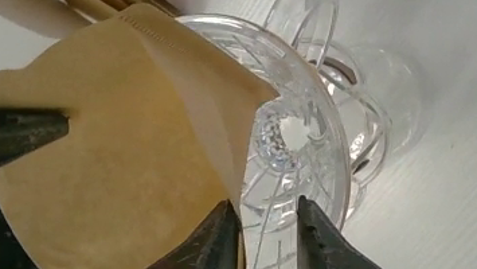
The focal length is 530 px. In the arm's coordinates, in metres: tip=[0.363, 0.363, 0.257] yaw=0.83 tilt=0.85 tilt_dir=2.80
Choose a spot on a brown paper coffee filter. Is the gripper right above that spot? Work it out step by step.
Brown paper coffee filter: at (97, 205)
Going straight down, the gripper lands at: (411, 135)
Gap right in the picture ~ -0.071 m
Gap up in the picture ~ -0.008 m
Picture right, in the arm's axes = (cos(yaw), sin(yaw)) = (cos(0.83), sin(0.83)) = (0.675, 0.738)
Picture up, in the arm's axes = (-sin(yaw), cos(yaw)) = (-0.738, 0.675)
Move = gap right * picture right + gap up * picture up = -0.071 * (0.675, 0.738) + (-0.008) * (-0.738, 0.675) = (-0.042, -0.058) m
Goal = tip + move = (0.363, 0.363) + (-0.042, -0.058) = (0.321, 0.305) m
Distance to move = sqrt((-0.042)**2 + (-0.058)**2) = 0.072 m
Lined up (within 0.02 m)? 0.072 >= 0.02, so no
